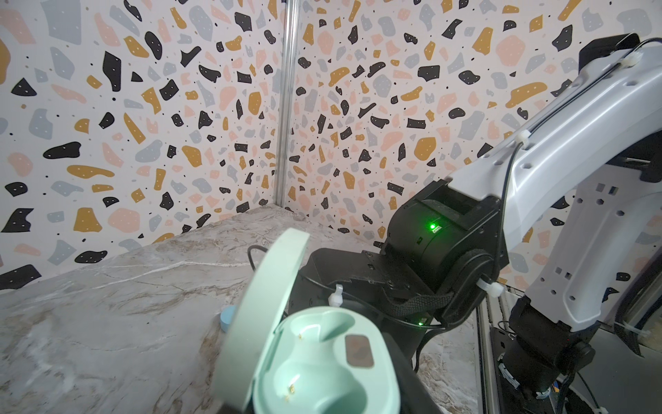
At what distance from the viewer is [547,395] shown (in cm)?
36.1

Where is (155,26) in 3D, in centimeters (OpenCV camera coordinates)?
(-33.7, -34.8, 45.3)

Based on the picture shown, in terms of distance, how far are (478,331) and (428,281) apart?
1.391ft

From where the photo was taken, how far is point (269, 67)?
0.708 m

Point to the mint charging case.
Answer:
[315, 362]

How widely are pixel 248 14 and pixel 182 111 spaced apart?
0.300 m

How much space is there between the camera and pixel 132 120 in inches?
18.48

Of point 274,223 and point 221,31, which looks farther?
point 274,223

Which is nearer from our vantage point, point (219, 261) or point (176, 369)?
point (176, 369)

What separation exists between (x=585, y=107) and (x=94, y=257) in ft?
2.546

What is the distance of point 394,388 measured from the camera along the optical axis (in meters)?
0.063

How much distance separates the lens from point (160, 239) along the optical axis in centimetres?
59.6

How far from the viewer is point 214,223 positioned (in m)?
0.689

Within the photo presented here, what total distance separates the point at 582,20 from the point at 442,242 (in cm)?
62.8

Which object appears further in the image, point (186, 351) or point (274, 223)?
point (274, 223)

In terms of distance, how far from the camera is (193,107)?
56.0 cm

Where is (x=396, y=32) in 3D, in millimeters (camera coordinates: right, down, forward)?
(185, -454, 613)

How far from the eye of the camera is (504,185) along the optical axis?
0.553 ft
